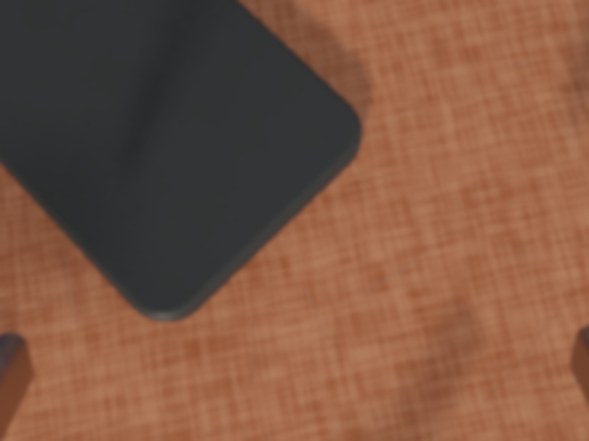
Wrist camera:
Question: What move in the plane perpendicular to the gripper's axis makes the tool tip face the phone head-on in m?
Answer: 0.052 m to the left, 0.037 m up

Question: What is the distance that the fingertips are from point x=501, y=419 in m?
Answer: 0.057 m

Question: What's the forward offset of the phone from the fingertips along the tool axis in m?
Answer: 0.068 m

